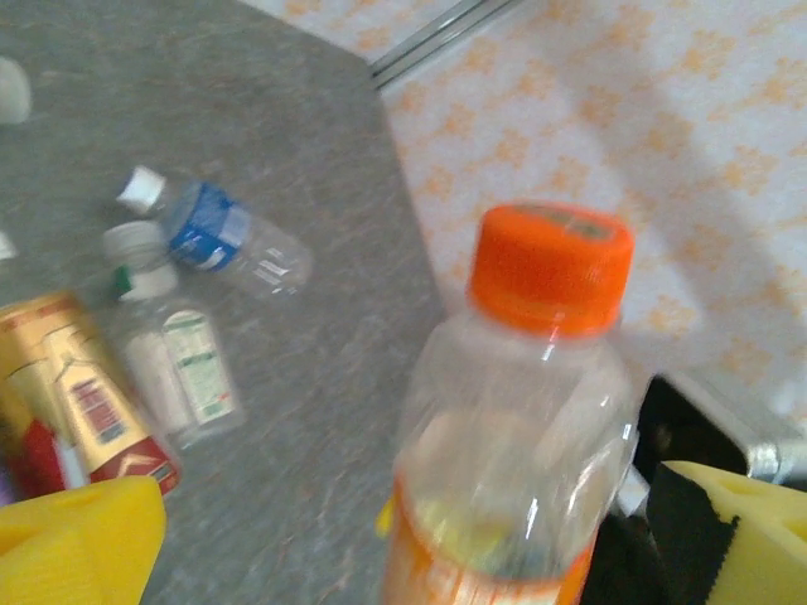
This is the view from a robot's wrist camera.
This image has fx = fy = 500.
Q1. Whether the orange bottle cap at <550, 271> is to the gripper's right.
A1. yes

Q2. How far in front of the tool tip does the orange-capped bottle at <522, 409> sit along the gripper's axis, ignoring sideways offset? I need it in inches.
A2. 0.6 inches

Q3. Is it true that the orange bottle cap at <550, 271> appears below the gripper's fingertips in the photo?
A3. no

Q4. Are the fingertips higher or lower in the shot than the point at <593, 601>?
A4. higher

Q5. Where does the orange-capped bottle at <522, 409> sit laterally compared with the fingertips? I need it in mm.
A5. 25 millimeters right

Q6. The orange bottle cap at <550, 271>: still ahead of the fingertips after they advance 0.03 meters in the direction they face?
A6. no

